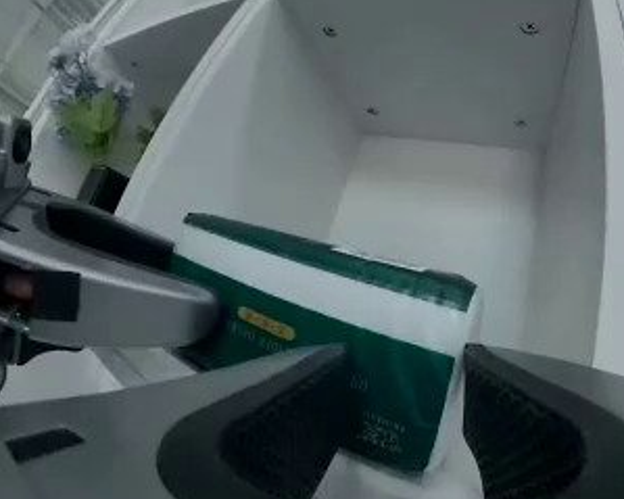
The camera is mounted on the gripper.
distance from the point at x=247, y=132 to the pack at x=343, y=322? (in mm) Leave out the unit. 216
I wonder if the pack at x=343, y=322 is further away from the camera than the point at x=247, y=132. Nope
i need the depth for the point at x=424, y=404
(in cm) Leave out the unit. 10.0
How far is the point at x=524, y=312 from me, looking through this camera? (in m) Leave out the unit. 0.281
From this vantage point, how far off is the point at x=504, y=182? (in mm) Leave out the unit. 318
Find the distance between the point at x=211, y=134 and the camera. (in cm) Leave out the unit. 24.7
